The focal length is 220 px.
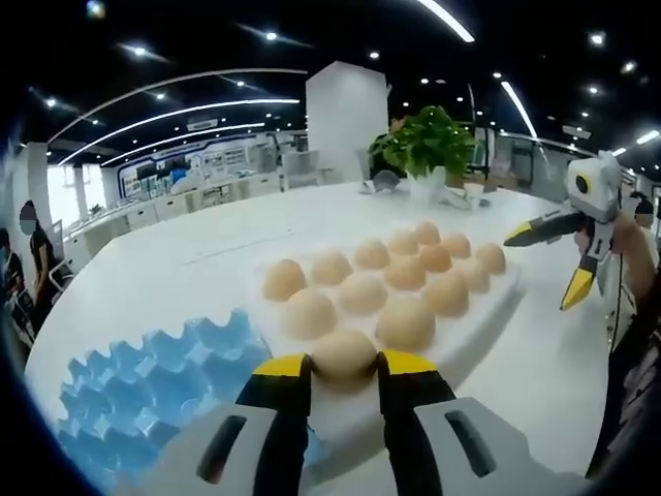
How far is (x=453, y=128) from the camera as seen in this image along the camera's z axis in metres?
0.561

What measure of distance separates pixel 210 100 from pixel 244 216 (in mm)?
4639

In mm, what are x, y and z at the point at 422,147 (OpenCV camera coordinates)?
(252, -316, 575)

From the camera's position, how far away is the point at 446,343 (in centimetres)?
13.2

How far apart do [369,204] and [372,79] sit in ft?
11.484

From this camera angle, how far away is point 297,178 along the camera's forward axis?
2714 mm

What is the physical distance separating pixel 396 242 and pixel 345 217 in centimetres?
29.2

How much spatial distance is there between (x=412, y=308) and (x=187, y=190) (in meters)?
2.766

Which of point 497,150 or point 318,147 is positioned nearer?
point 318,147

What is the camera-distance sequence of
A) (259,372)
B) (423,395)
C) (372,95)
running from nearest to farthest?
1. (423,395)
2. (259,372)
3. (372,95)

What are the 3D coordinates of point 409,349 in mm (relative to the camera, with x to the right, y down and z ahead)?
(45, 63, 127)

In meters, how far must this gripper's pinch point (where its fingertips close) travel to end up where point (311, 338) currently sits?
0.028

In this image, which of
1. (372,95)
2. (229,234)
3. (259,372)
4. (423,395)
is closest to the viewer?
(423,395)

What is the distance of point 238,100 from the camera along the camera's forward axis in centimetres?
349.9

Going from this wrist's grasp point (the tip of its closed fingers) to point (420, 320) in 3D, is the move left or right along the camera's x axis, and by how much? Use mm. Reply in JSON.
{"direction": "right", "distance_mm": 57}

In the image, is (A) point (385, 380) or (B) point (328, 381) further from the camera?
(B) point (328, 381)

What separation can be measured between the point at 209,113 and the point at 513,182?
302.42 inches

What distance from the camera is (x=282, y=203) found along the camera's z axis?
0.766m

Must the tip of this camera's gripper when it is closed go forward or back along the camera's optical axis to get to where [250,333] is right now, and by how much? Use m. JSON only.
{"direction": "forward", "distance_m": 0.025}

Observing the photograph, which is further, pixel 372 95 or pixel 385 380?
pixel 372 95

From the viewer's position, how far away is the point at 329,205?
692 mm

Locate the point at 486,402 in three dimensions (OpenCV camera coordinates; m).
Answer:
(0.109, 0.111, 0.105)

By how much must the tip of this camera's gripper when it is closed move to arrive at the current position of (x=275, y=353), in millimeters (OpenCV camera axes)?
(-40, 17, 5)

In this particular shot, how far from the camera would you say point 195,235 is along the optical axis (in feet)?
1.610

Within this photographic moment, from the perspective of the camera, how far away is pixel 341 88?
2.642 metres

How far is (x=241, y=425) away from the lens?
0.046 m

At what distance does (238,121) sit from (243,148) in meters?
0.713
